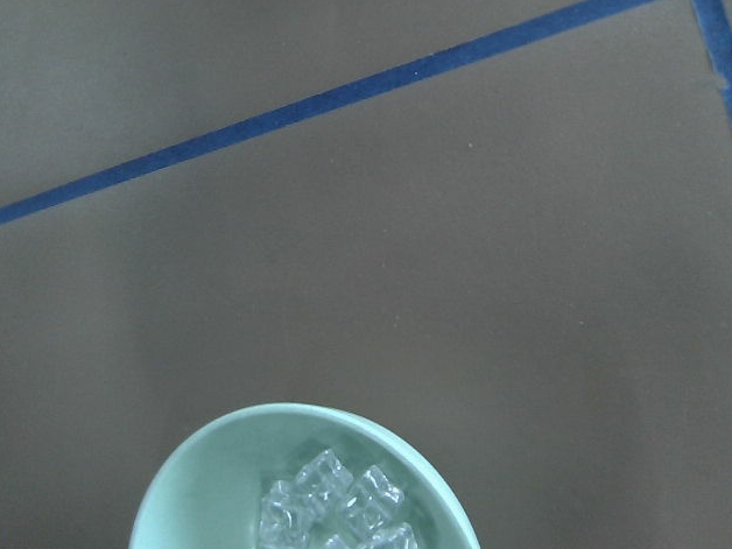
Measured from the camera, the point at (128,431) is 28 cm away.
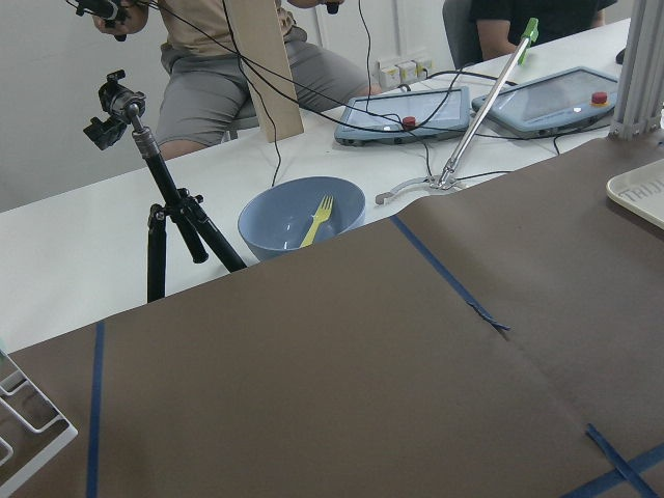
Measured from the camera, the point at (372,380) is 46 cm away.
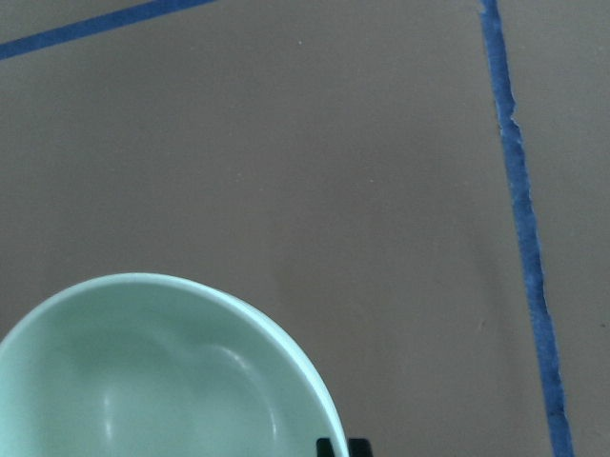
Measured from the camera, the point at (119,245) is 26 cm away.
